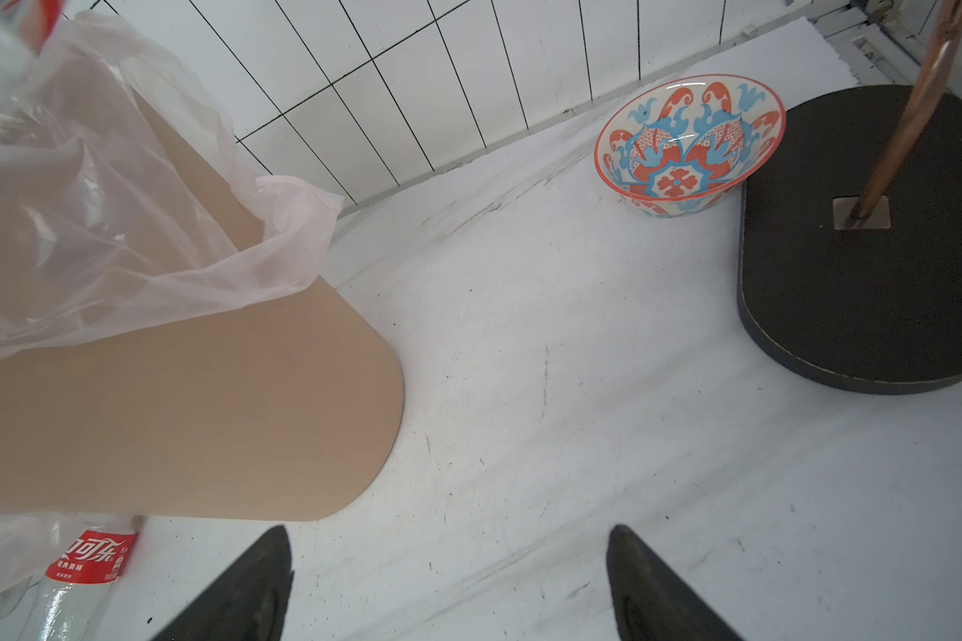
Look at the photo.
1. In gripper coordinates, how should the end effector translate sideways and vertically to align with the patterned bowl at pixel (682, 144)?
Right: 8.1 inches and up: 3.1 inches
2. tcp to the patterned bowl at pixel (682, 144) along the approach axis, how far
12.1 inches
